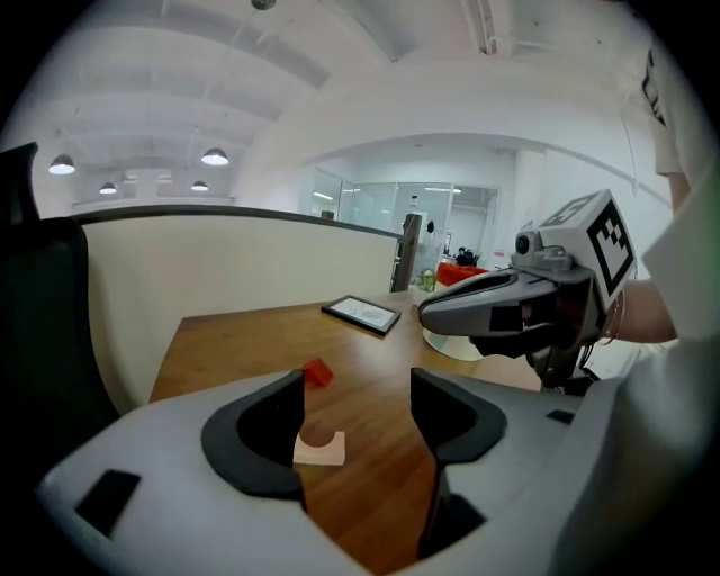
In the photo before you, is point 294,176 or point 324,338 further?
point 294,176

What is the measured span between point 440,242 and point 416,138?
87.21 inches

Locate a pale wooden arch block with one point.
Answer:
(318,452)

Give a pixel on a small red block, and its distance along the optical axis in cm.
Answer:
(318, 372), 25.1 cm

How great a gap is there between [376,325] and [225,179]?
19.218ft

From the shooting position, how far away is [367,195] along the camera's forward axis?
13.239 ft

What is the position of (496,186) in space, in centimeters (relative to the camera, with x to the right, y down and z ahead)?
(247.7, -185.5, 234.3)

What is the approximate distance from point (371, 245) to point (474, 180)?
3150 millimetres

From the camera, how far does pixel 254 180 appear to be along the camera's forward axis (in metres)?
3.530

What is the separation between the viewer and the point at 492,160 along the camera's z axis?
2240mm

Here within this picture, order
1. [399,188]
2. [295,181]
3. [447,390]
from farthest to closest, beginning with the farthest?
1. [399,188]
2. [295,181]
3. [447,390]

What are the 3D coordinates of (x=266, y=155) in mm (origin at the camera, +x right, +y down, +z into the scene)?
(-2233, -3096, 3086)

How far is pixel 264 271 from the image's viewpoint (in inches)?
19.35

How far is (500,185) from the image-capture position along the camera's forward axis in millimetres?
2303

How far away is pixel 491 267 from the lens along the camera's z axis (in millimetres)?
2196

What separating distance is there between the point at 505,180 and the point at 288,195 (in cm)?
411.2

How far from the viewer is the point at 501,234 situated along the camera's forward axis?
97.78 inches

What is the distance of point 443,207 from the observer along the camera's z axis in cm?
310.2

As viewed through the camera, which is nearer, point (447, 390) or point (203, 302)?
point (447, 390)
